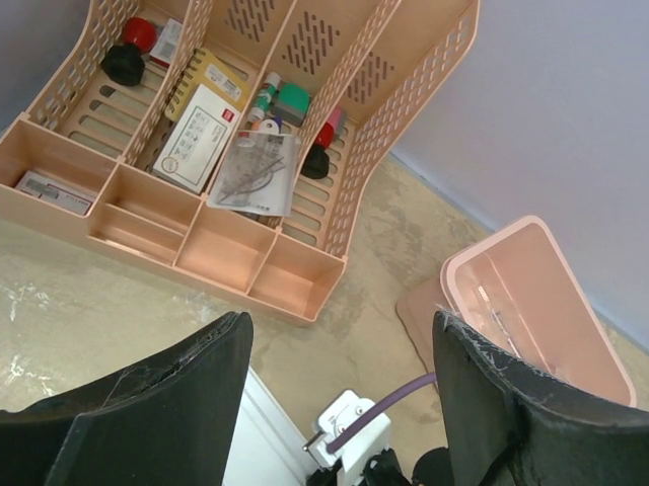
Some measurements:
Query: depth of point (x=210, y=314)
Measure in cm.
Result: 49.3
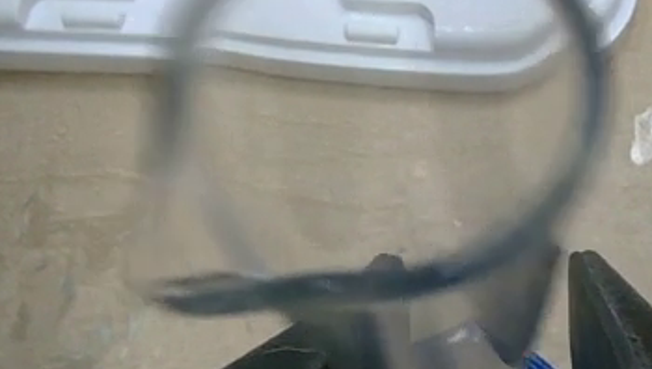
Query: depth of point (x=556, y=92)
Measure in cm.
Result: 20.9
